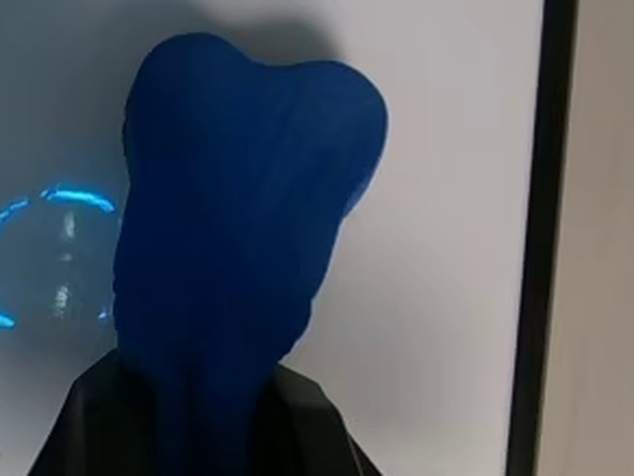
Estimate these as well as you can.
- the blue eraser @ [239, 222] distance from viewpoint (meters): 0.120
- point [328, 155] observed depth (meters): 0.126
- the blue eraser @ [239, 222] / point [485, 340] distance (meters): 0.086
